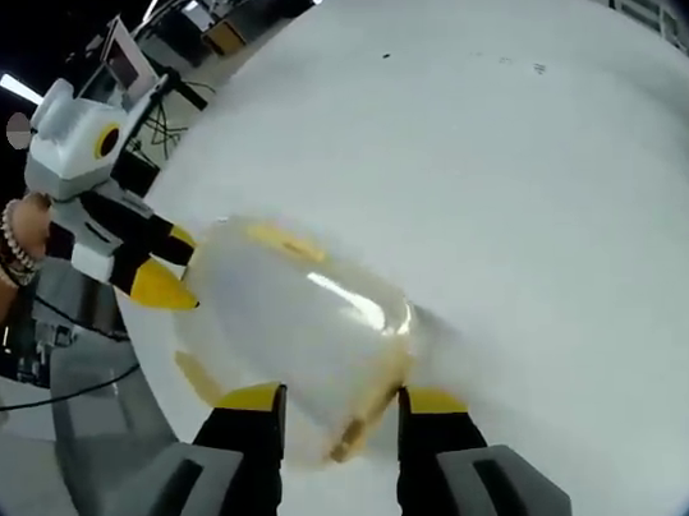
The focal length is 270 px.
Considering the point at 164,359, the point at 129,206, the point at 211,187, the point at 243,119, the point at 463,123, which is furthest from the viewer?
the point at 243,119

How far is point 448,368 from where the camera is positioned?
161 millimetres

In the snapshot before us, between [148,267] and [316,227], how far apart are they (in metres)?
0.150

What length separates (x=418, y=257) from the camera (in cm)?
19.7

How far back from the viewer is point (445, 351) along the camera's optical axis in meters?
0.166

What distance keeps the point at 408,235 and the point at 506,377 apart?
128mm

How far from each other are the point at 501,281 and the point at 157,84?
753 mm

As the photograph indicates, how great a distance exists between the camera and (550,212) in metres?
0.161

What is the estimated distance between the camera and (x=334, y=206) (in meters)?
0.248

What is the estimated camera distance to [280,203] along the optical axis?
0.282 meters

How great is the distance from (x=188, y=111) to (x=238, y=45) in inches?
84.70

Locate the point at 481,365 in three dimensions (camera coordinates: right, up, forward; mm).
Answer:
(91, -70, 152)

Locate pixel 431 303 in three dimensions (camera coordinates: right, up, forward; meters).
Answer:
(0.061, -0.031, 0.182)

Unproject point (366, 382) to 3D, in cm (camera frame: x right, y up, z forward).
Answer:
(1.6, -8.7, 17.6)

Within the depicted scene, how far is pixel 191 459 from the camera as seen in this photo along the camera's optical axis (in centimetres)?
4.5

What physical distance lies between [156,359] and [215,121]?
475mm

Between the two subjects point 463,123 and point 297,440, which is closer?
point 297,440

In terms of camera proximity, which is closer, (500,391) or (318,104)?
(500,391)

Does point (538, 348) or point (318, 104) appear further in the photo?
point (318, 104)

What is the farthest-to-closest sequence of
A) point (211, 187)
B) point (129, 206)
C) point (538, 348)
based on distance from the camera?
point (211, 187) → point (129, 206) → point (538, 348)

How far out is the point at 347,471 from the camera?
0.520 ft

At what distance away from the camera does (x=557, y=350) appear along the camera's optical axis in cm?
13.0

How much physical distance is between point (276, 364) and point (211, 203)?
0.849 ft
